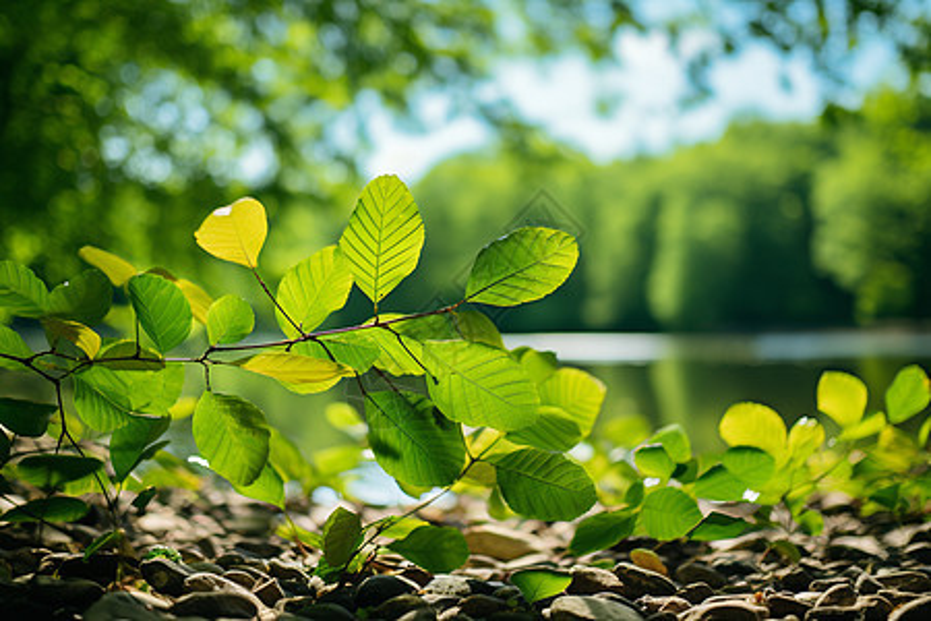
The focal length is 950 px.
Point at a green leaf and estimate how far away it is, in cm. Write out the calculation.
Position in the image: (383, 237)
Edge pixels: (375, 305), (392, 176)
Size in pixels = sqrt((392 - 375)^2 + (305 - 176)^2) = 130 px
Real size ≈ 5.9 cm
Distance from the camera = focal length * real size / size in pixels = 950 * 5.9 / 130 = 43.1 cm
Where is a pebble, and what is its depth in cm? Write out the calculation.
Position in the image: (381, 590)
Edge pixels: (356, 597), (414, 582)
Size in pixels = sqrt((414 - 356)^2 + (597 - 582)^2) = 60 px
Real size ≈ 3.1 cm
Distance from the camera = focal length * real size / size in pixels = 950 * 3.1 / 60 = 49.1 cm
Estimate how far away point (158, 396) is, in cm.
48.3
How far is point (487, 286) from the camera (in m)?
0.438
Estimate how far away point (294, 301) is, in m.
0.453
